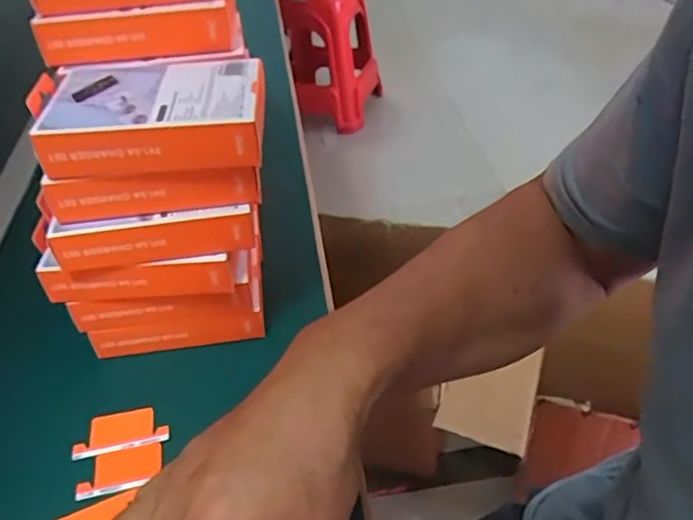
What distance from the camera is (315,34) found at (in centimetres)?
224.4

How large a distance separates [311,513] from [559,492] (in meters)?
0.29

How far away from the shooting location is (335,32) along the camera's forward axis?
218.1 cm

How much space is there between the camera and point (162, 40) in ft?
1.34

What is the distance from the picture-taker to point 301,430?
27.5 cm

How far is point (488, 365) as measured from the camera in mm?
383

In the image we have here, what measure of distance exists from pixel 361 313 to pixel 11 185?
1.570ft

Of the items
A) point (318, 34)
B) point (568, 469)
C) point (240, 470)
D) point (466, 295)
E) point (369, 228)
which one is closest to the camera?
point (240, 470)

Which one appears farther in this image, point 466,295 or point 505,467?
point 505,467

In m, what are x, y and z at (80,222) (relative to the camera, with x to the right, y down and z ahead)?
(-0.165, -0.023, 0.377)

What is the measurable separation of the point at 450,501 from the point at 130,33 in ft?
3.45

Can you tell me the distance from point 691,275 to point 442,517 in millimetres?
992

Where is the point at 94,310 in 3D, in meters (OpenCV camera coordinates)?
(-0.176, 0.036, 0.423)

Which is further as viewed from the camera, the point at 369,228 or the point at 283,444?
the point at 369,228

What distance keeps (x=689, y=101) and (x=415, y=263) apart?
0.547ft

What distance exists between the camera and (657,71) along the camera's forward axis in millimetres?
300

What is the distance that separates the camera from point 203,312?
43.9 cm

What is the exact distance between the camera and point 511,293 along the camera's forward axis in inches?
14.16

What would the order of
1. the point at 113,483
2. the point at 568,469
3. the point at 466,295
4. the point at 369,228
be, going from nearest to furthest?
the point at 466,295 → the point at 113,483 → the point at 568,469 → the point at 369,228

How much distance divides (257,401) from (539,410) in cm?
64.7

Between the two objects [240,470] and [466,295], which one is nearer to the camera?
[240,470]

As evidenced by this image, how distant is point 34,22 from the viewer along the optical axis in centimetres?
39.9

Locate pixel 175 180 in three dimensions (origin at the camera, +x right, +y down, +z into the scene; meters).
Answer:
(-0.103, -0.047, 0.366)
